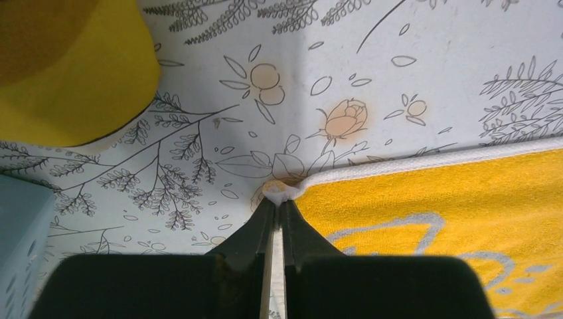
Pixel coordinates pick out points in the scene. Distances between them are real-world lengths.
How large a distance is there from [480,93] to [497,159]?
0.044 m

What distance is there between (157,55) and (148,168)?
2.16 inches

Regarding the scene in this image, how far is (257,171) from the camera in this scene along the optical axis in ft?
0.445

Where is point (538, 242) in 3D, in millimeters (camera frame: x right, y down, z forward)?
(171, 54, 190)

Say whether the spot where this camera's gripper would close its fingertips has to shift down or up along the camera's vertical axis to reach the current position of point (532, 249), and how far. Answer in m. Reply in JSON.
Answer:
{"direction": "down", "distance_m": 0.041}

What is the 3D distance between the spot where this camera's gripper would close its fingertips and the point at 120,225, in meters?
0.088

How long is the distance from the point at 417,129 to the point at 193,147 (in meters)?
0.098

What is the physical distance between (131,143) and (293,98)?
0.070 m

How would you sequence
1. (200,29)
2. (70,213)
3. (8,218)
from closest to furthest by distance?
(200,29) < (8,218) < (70,213)

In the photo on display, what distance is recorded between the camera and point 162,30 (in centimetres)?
9.2

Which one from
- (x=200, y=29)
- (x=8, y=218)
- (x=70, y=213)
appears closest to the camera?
(x=200, y=29)

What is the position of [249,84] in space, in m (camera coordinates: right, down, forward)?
(-0.012, -0.029, 0.106)

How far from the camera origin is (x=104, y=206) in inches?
5.69

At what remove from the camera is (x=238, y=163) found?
131 mm

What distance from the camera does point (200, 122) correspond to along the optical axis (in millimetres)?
116

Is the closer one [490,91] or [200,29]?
[200,29]

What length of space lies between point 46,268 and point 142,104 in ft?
0.521

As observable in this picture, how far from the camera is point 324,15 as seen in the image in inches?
3.62

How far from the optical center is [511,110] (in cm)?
12.2

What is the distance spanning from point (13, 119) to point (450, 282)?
0.094 m

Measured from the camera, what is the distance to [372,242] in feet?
0.571

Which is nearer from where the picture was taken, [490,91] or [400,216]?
[490,91]

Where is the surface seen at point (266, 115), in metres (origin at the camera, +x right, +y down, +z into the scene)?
(-0.007, -0.019, 0.116)

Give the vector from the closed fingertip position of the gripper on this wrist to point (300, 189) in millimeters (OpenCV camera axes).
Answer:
(11, -7, -9)

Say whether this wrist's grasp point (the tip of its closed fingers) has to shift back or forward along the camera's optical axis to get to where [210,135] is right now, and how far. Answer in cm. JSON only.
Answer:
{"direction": "back", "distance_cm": 2.9}

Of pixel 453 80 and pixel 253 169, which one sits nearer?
pixel 453 80

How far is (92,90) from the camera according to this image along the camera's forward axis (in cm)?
7.4
